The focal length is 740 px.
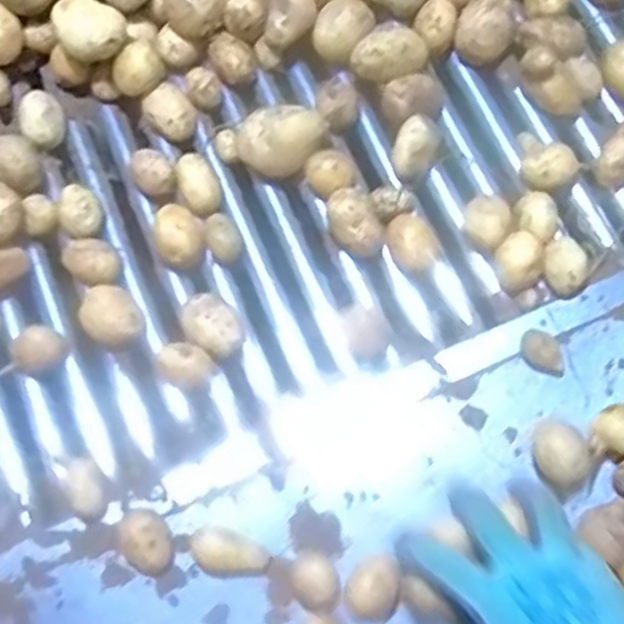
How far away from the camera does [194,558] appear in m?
0.492

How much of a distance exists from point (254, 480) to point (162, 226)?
190 mm

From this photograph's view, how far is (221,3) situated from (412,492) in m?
0.386

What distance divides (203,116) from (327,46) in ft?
0.363

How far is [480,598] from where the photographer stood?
43.0cm

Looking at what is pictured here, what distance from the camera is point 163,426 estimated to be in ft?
1.702

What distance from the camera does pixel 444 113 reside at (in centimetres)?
57.7

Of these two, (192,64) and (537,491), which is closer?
(537,491)

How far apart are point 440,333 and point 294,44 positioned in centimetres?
25.4

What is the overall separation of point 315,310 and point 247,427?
0.098 metres

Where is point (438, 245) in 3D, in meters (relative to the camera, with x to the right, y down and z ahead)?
(0.094, -0.049, 0.547)

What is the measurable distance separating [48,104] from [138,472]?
289 mm

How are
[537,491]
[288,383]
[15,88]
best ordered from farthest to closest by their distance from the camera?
1. [15,88]
2. [288,383]
3. [537,491]

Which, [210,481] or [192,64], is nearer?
[210,481]

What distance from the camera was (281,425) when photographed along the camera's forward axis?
1.726ft

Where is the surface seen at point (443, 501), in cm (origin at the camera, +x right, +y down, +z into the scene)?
(8.8, 12.7, 49.8)

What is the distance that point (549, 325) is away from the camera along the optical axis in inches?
20.91

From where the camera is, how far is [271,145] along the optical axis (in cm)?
54.0

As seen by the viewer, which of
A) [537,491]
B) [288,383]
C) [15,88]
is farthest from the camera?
[15,88]

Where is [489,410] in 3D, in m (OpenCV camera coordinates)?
(0.124, 0.069, 0.519)

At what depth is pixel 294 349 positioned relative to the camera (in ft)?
1.768

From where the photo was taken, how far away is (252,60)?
566 millimetres

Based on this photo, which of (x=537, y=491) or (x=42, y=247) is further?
(x=42, y=247)
